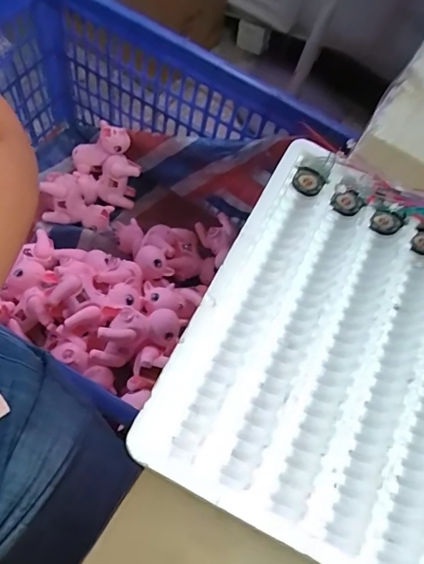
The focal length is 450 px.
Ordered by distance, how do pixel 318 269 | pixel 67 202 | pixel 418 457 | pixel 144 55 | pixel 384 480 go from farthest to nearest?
1. pixel 67 202
2. pixel 144 55
3. pixel 318 269
4. pixel 418 457
5. pixel 384 480

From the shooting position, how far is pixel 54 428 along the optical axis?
13.98 inches

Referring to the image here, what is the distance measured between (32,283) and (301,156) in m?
0.76

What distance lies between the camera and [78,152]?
112.5cm

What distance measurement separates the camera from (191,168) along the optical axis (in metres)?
1.06

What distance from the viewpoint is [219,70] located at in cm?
83.0

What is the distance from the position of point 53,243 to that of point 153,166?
30.9cm

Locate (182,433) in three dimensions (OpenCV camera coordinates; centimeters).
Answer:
(-1.8, 9.0, 26.7)

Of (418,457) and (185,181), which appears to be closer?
(418,457)

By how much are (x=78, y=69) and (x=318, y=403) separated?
3.330ft

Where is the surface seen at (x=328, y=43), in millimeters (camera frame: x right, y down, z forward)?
(337, -691, 1304)

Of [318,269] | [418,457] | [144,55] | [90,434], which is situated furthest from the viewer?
[144,55]

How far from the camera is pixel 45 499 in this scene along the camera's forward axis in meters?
0.32

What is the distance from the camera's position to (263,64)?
59.50 inches

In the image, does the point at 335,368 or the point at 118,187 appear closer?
the point at 335,368

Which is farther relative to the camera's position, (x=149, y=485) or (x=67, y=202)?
(x=67, y=202)

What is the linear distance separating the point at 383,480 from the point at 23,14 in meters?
1.07

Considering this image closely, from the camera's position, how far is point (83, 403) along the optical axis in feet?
1.30

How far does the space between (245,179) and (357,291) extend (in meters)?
0.73

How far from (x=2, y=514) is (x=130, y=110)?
0.95m

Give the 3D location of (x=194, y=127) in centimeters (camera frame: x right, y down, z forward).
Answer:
(-3.9, -34.4, 99.7)

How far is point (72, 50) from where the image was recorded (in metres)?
0.99

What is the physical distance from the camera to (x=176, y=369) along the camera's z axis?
0.840 ft
